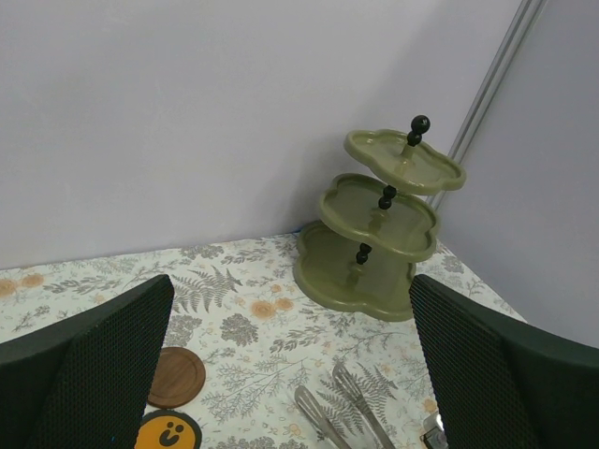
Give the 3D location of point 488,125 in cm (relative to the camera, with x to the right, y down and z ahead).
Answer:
(41.8, -21.8, 89.0)

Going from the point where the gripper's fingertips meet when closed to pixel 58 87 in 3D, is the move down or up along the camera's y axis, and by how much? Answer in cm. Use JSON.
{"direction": "up", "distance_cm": 19.0}

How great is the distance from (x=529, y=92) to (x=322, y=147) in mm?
440

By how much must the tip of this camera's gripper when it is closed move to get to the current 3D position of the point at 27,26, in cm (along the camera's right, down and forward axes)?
(-30.0, -24.1, 29.6)

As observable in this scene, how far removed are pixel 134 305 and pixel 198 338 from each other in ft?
1.66

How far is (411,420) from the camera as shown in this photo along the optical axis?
555 millimetres

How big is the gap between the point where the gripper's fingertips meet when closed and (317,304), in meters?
0.56

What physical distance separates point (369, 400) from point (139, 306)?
20.64 inches

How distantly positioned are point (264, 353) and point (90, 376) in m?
0.53

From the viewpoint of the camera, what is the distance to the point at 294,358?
59.5 cm

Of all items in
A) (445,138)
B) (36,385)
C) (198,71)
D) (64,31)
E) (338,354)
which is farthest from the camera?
(445,138)

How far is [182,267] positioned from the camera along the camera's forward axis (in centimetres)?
69.7

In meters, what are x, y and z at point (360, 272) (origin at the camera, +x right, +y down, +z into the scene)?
(0.118, 0.094, 0.778)

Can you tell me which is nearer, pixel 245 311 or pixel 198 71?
pixel 198 71

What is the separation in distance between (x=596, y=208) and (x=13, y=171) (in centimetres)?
94.7

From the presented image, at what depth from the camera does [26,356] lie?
71mm

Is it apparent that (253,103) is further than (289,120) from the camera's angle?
No

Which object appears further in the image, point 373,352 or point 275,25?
point 373,352

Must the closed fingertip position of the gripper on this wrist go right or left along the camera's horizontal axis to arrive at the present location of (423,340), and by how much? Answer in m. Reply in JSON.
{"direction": "right", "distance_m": 0.044}

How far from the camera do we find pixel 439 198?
40.09 inches

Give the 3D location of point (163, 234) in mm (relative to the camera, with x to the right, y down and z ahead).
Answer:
(-239, 18, 706)

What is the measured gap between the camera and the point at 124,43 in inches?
19.67

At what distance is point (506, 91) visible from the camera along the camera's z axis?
2.778 feet

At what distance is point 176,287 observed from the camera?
0.66 m

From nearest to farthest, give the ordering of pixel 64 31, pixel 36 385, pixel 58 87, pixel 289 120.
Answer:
pixel 36 385 → pixel 64 31 → pixel 58 87 → pixel 289 120

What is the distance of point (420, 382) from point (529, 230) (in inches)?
17.25

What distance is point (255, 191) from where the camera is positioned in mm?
746
